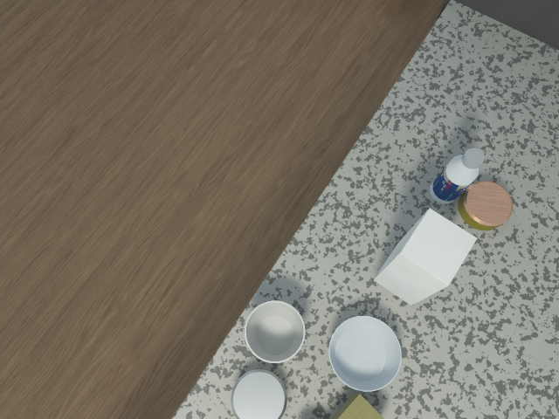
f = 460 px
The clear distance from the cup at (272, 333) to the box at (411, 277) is 5.7 in.
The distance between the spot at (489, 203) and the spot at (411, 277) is 9.7 in.
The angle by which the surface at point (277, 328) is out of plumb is 90°.
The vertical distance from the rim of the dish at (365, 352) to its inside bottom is 1.7 in.
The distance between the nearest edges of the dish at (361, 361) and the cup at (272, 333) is 1.6 in.
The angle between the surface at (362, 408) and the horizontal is 0°.
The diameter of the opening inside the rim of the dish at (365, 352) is 4.2 in.
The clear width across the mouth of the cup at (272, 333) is 3.4 in.
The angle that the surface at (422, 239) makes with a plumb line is 90°.
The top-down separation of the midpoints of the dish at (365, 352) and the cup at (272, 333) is 5.5 in.
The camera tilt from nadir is 20°.
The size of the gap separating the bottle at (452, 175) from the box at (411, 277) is 4.3 in.
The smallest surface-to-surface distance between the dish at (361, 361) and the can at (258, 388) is 3.0 in.
